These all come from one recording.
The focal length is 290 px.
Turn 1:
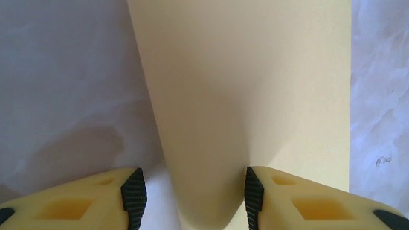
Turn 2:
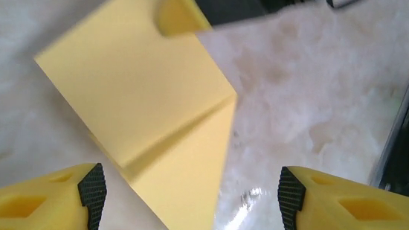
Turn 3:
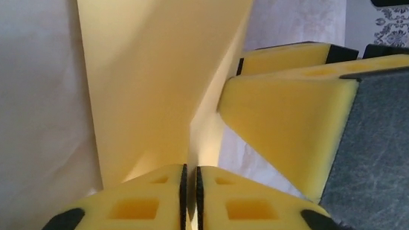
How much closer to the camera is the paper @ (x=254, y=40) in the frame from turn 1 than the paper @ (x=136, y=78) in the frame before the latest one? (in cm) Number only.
9.6
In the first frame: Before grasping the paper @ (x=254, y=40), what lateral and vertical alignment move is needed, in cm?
2.1 right, then 3.8 up
